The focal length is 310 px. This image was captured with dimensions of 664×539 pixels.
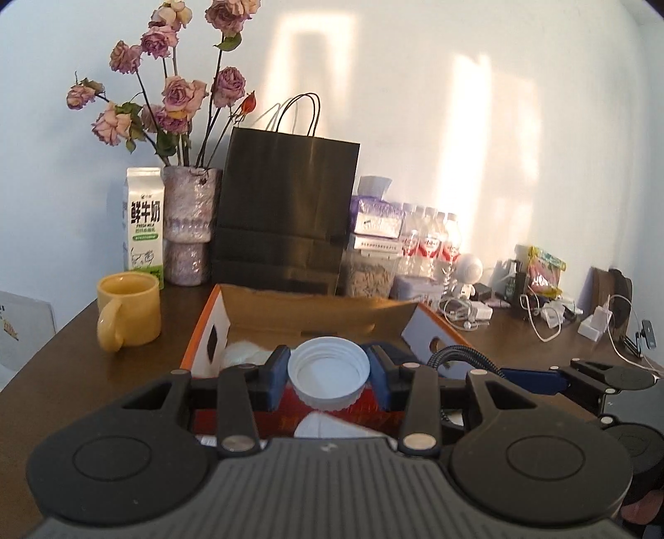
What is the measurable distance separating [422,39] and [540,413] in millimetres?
861

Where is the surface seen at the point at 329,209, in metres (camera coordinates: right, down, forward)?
(0.000, -0.131, 0.591)

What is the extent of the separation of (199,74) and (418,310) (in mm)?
687

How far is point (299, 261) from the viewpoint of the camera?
2.012 feet

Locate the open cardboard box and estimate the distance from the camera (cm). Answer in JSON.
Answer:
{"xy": [316, 309], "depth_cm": 47.3}

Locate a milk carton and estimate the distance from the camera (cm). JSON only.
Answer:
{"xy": [143, 222], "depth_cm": 48.3}

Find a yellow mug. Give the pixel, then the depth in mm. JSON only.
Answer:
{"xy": [129, 309], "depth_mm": 333}

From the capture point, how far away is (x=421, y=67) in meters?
0.624

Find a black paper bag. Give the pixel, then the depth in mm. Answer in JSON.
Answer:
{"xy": [286, 216], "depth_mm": 587}

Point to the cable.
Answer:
[457,357]

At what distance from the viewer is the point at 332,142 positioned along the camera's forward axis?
1.822 ft

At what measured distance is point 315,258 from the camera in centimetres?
61.5

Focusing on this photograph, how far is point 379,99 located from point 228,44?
0.403m

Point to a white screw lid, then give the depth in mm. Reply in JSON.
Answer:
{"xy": [329, 368], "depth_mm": 138}

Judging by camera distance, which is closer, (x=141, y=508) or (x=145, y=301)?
(x=141, y=508)

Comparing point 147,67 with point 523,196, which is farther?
point 523,196

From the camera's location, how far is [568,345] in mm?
577

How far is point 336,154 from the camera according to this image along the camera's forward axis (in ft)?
1.841

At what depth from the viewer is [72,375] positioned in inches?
10.23

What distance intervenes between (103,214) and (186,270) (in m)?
0.307

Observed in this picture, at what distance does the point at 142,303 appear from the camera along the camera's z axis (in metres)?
0.350

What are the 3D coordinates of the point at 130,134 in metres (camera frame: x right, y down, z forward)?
(-0.357, -0.255, 0.425)

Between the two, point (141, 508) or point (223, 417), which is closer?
point (141, 508)
